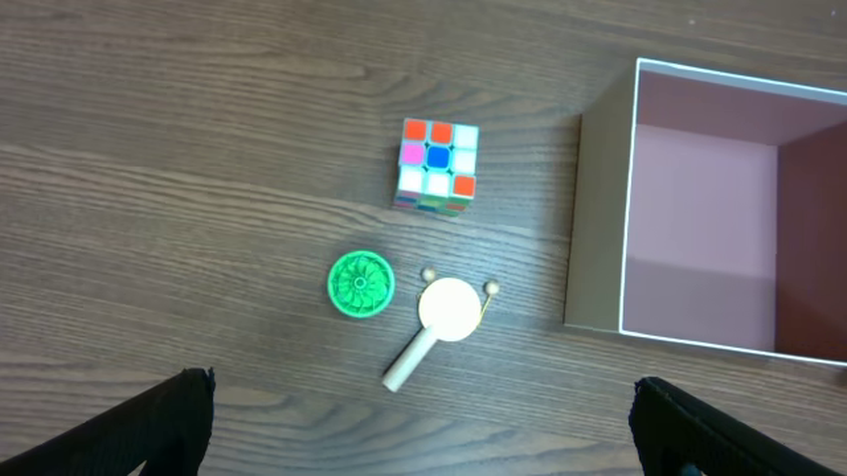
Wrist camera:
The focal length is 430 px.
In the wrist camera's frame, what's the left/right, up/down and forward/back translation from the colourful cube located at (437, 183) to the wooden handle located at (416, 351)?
0.016 m to the left / 0.128 m down / 0.024 m forward
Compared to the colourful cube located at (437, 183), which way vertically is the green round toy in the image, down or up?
down
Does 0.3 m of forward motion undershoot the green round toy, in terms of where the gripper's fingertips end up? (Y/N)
N
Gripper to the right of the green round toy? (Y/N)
Y
